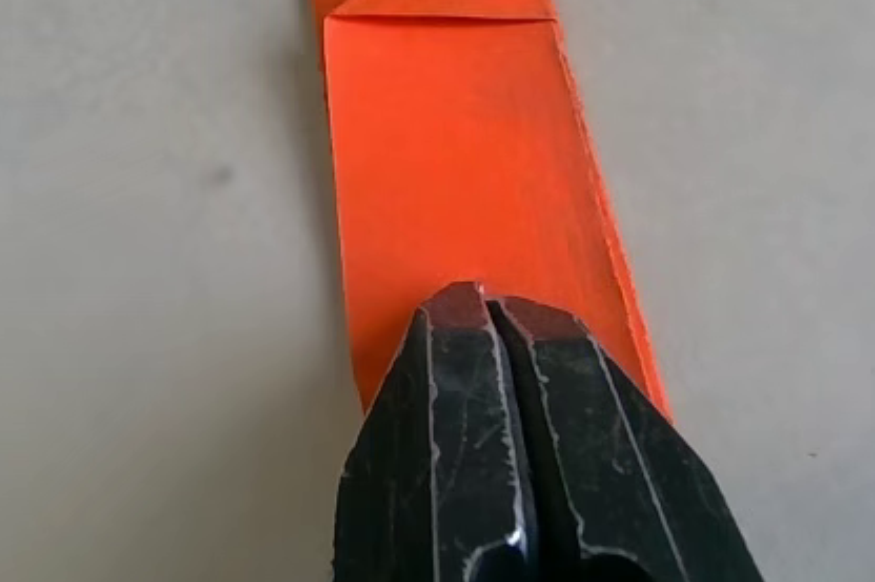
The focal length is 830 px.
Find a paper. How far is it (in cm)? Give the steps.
Position in the image: (467, 179)
Edges: (330, 110), (570, 81)
Apparent size = √((570 − 330)² + (110 − 81)²) = 242 px
Real size ≈ 3.6 cm
Distance from the camera = focal length × real size / apparent size = 830 × 3.6 / 242 = 12.3 cm
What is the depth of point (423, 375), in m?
0.071
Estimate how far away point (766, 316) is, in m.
0.110
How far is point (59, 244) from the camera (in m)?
0.120
